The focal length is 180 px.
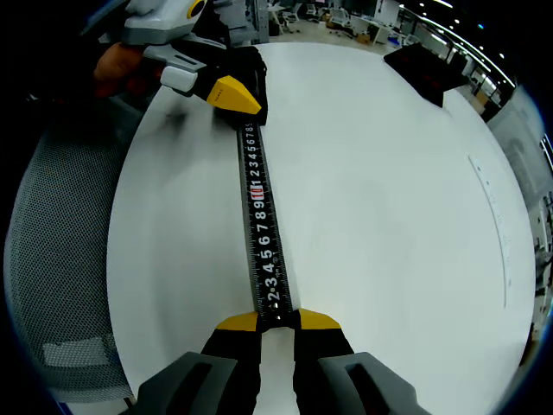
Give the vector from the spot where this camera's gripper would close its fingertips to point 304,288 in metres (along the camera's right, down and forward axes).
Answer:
(0.015, -0.009, 0.007)

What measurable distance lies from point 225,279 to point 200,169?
0.362 feet

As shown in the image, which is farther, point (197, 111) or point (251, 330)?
point (197, 111)

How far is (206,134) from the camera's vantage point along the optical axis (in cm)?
18.6

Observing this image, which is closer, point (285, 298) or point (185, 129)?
point (285, 298)

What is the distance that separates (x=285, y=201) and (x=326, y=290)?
3.22 inches

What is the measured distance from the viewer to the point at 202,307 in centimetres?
12.7

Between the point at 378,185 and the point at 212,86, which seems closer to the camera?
the point at 212,86

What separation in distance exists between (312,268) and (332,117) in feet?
0.586

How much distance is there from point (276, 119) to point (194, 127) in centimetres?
10.3

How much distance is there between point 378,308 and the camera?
126 millimetres

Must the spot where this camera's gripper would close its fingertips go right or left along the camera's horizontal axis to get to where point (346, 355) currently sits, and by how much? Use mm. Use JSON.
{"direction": "right", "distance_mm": 22}

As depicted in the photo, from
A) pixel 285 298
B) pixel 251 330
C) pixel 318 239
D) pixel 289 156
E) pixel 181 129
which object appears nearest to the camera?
pixel 251 330

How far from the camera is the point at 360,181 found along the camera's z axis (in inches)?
6.44

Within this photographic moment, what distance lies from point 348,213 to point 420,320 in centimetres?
13.3

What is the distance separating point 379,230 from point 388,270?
37 mm

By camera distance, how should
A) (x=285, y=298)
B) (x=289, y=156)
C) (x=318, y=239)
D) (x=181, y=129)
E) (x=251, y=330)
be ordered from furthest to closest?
(x=181, y=129) > (x=289, y=156) > (x=318, y=239) > (x=285, y=298) > (x=251, y=330)

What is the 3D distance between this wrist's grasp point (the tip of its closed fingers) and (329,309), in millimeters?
36

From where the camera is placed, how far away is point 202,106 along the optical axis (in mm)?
207

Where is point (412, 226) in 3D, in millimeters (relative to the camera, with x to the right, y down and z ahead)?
(134, 7, 149)

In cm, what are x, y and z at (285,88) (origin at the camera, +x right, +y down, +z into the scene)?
(0.9, -19.0, 21.6)

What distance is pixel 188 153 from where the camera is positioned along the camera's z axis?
17.7 centimetres

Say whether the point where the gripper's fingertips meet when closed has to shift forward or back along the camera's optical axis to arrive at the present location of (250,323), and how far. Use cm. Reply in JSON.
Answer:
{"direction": "back", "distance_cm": 4.2}

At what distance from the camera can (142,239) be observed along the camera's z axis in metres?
0.144

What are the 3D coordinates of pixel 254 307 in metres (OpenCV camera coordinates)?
(-0.019, 0.067, 0.128)

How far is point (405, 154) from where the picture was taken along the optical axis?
0.179 m

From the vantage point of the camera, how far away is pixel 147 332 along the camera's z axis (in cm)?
11.4
